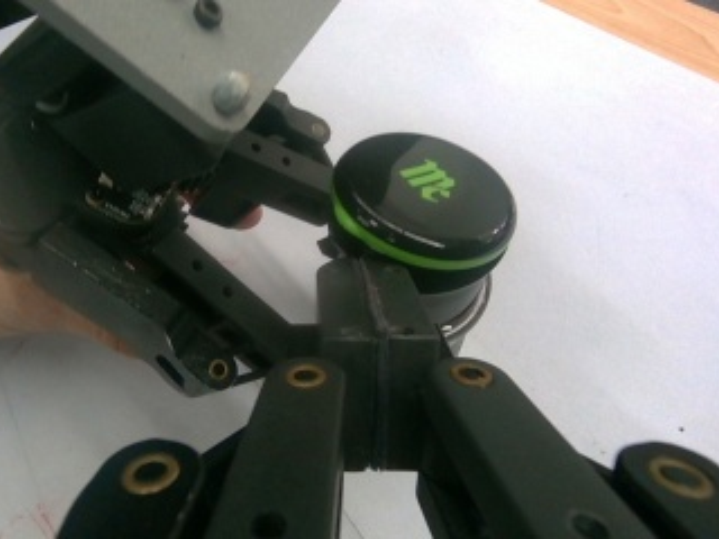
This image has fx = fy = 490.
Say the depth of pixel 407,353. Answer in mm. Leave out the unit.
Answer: 90
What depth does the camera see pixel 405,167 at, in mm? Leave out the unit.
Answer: 114
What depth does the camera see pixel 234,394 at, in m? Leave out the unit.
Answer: 0.196
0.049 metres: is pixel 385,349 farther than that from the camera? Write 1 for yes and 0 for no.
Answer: 1
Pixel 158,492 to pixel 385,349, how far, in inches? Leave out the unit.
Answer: 1.8
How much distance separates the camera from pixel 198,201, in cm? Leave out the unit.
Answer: 15.6
